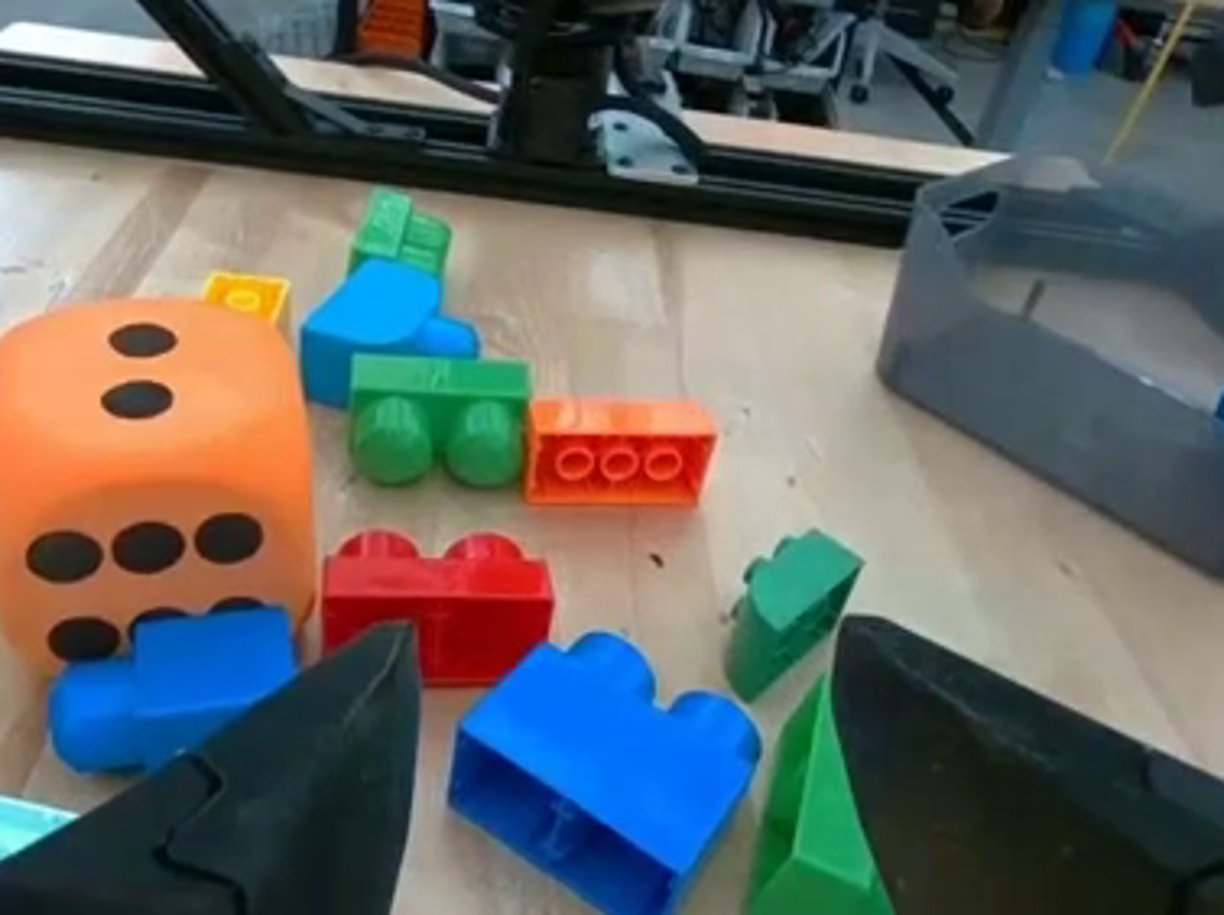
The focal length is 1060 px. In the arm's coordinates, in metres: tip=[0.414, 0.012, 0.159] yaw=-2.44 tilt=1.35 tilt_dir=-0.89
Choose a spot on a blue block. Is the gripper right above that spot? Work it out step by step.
Blue block: pixel (599, 780)
Going straight down, the gripper lands: below the image
Offset right in the image ~ 0.020 m
Offset up in the image ~ 0.086 m
Image right, in the arm's axes = (cos(yaw), sin(yaw)) = (cos(-2.44), sin(-2.44)) = (-0.764, -0.645)
Image up, in the arm's axes = (-sin(yaw), cos(yaw)) = (0.645, -0.764)
Move = offset right * image right + offset up * image up = 0.020 * (-0.764, -0.645) + 0.086 * (0.645, -0.764) = (0.040, -0.079) m
Target = tip + move = (0.414, 0.012) + (0.040, -0.079) = (0.454, -0.067) m
Distance to move = sqrt(0.040**2 + (-0.079)**2) = 0.089 m
Lined up (within 0.02 m)? 0.089 >= 0.02, so no
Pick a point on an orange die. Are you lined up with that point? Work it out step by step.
Orange die: pixel (137, 420)
Going straight down, the gripper lands: below the image
Offset right in the image ~ -0.096 m
Offset up in the image ~ 0.136 m
Image right, in the arm's axes = (cos(yaw), sin(yaw)) = (cos(-2.44), sin(-2.44)) = (-0.764, -0.645)
Image up, in the arm's axes = (-sin(yaw), cos(yaw)) = (0.645, -0.764)
Move = offset right * image right + offset up * image up = -0.096 * (-0.764, -0.645) + 0.136 * (0.645, -0.764) = (0.161, -0.042) m
Target = tip + move = (0.414, 0.012) + (0.161, -0.042) = (0.575, -0.030) m
Distance to move = sqrt(0.161**2 + (-0.042)**2) = 0.166 m
Lined up (within 0.02 m)? 0.166 >= 0.02, so no
